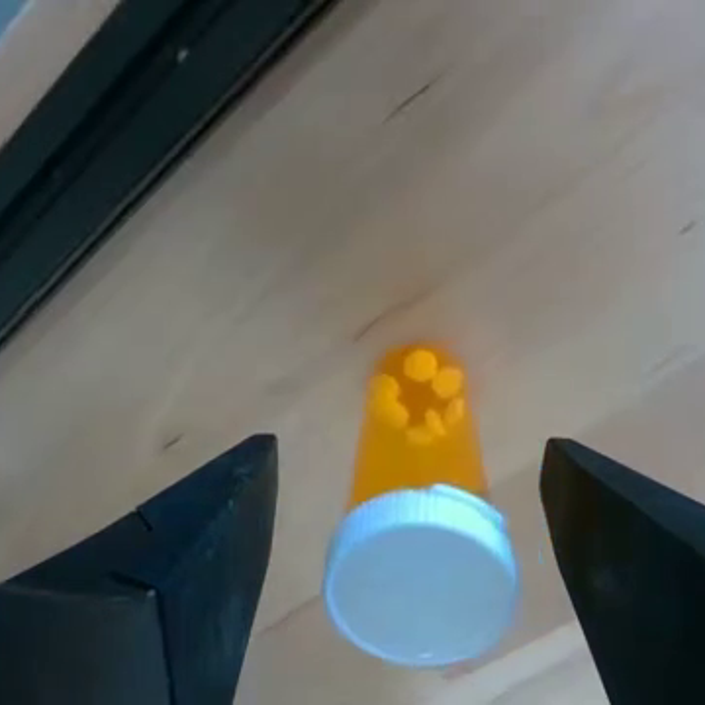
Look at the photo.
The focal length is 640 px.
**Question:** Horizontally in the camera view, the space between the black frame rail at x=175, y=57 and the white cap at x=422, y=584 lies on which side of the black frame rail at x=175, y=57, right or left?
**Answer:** right

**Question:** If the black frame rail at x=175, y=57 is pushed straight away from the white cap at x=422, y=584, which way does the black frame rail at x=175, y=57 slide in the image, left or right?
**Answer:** left

